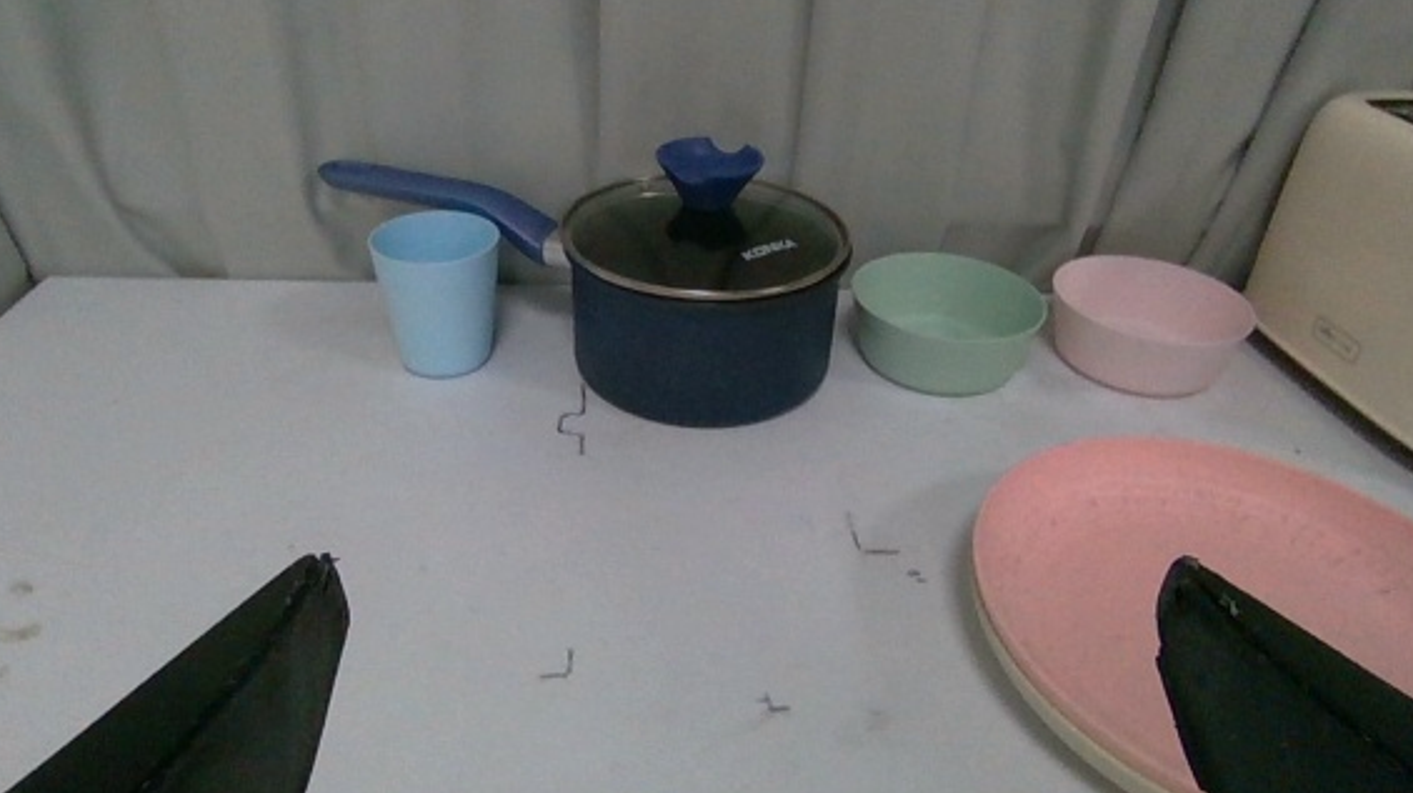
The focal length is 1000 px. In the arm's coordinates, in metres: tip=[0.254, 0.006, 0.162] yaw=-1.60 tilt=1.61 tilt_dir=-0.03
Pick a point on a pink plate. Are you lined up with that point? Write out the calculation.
Pink plate: pixel (1116, 579)
Going straight down, the gripper lands: below the picture
Gap right in the picture ~ 0.218 m
Gap up in the picture ~ 0.275 m
Picture right, in the arm's axes = (cos(yaw), sin(yaw)) = (cos(-1.60), sin(-1.60)) = (-0.029, -1.000)
Picture up, in the arm's axes = (-sin(yaw), cos(yaw)) = (1.000, -0.029)
Move = gap right * picture right + gap up * picture up = 0.218 * (-0.029, -1.000) + 0.275 * (1.000, -0.029) = (0.269, -0.226) m
Target = tip + move = (0.254, 0.006) + (0.269, -0.226) = (0.523, -0.220) m
Length of the move = sqrt(0.269**2 + (-0.226)**2) = 0.351 m
Lined up (within 0.02 m)? 0.351 >= 0.02, so no
